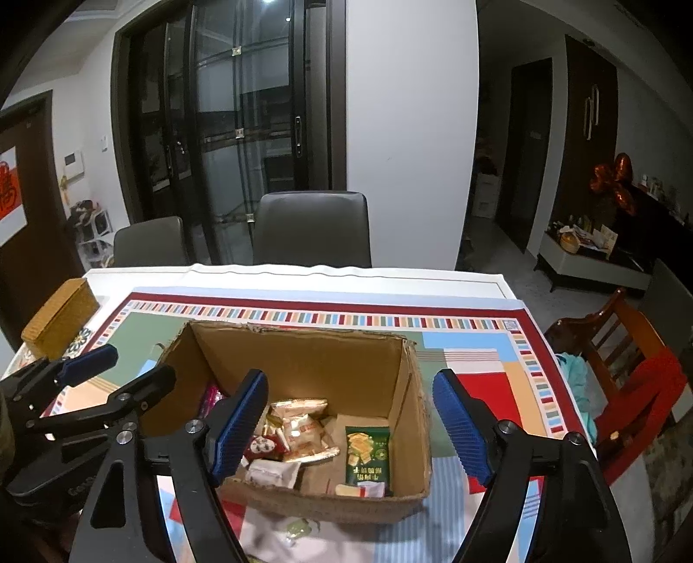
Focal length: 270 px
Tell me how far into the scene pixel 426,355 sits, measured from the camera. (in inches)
about 16.0 in
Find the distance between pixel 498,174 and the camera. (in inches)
about 107.0 in
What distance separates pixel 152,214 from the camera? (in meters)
about 1.557 m
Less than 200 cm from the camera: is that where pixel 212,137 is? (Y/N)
Y
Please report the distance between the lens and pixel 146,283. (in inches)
about 23.4 in
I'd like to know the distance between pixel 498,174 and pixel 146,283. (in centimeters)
about 356.1 cm
